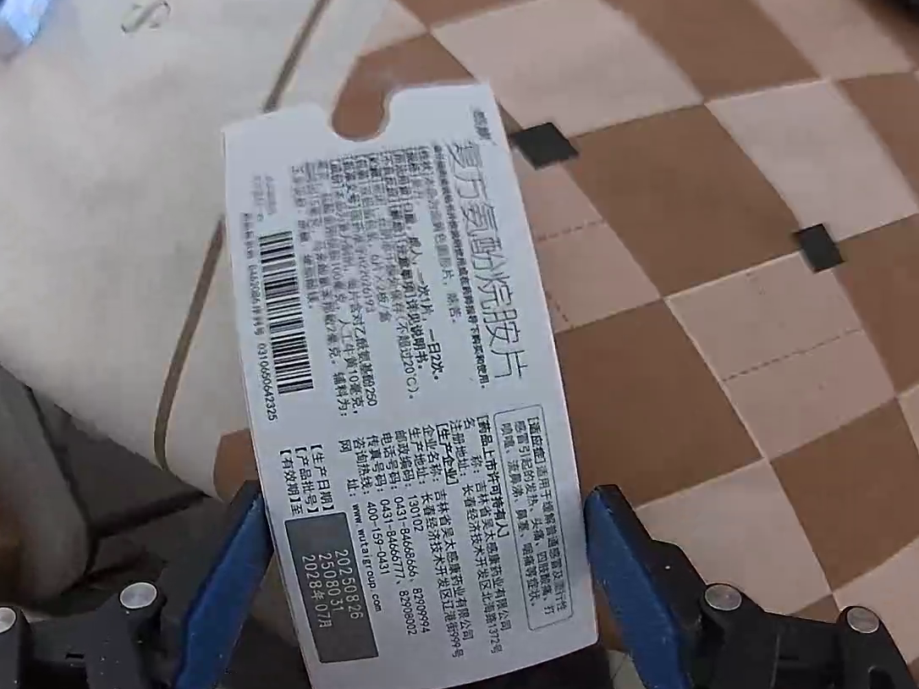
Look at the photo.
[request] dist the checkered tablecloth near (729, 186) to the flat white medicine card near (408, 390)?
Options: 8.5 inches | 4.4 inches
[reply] 4.4 inches
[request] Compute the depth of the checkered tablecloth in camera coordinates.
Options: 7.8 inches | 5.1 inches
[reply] 5.1 inches
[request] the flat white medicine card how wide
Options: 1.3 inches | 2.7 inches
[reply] 2.7 inches
